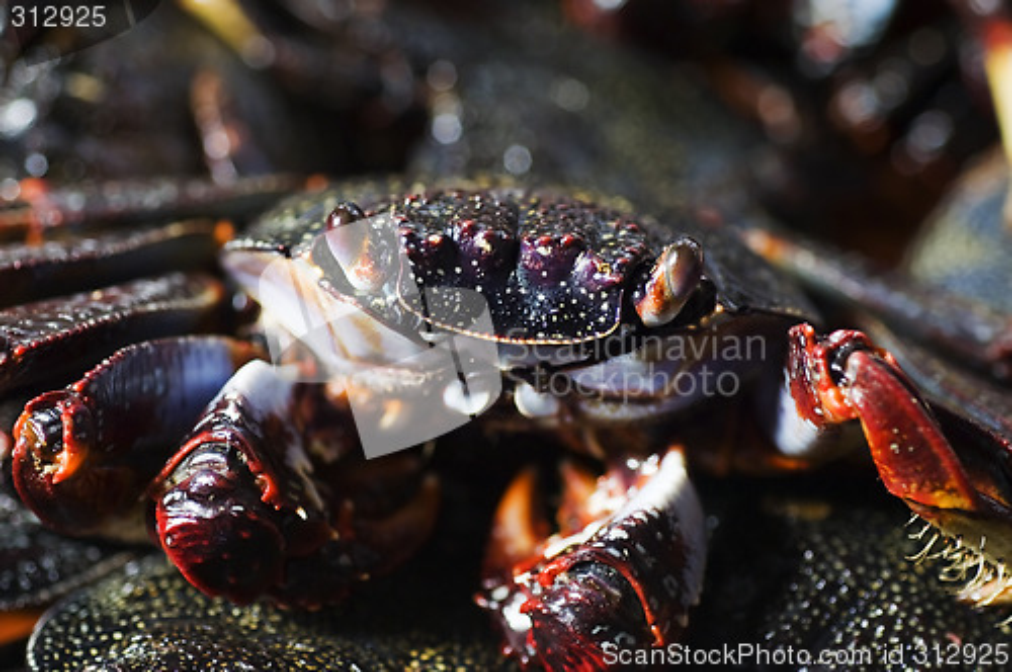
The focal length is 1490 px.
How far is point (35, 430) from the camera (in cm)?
15.6
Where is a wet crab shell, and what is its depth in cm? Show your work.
Location: (502, 262)
Endpoints: (231, 241), (810, 306)
Size in pixels = √((810 - 231)² + (306 - 241)²) = 583 px
True size ≈ 6.3 cm
Depth = focal length · true size / size in pixels = 1490 · 6.3 / 583 = 16.1 cm
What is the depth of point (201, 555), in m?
0.156
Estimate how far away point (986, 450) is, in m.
0.161
